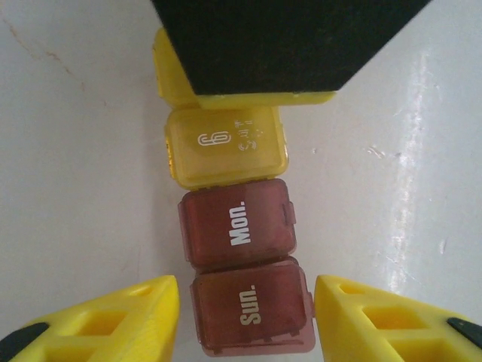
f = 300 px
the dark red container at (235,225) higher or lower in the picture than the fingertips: higher
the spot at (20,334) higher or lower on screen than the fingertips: lower
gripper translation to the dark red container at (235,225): 0.4 cm to the left, 1.2 cm up, 1.8 cm forward
